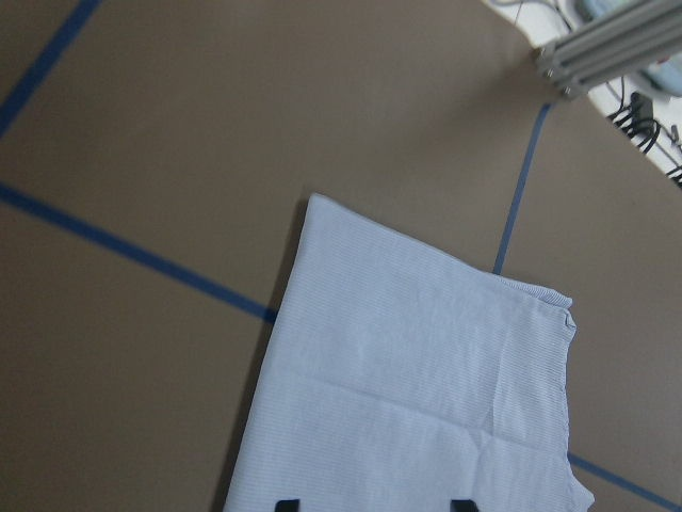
Report the depth value at the surface at <140, 94>.
[A] 55 centimetres [B] 33 centimetres [C] 92 centimetres [D] 153 centimetres
=> B
Does the surface at <651, 214> appear closer to the camera than the surface at <364, 380> in this picture?
[A] Yes [B] No
=> B
Estimate how far from the lens the surface at <302, 200> is.
[A] 60 centimetres [B] 96 centimetres [C] 38 centimetres
=> C
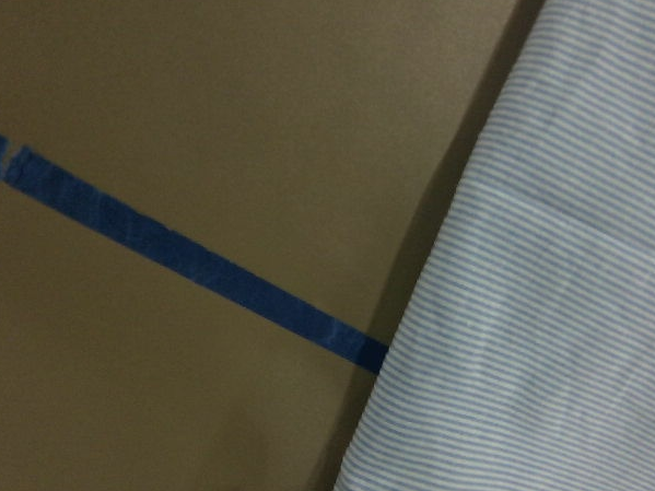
Report the depth value at the surface at <343, 383>.
[A] 7 centimetres [B] 16 centimetres [C] 5 centimetres [D] 11 centimetres
=> B
Estimate how far from the lens the surface at <611, 241> is.
[A] 33 centimetres [B] 16 centimetres
=> B
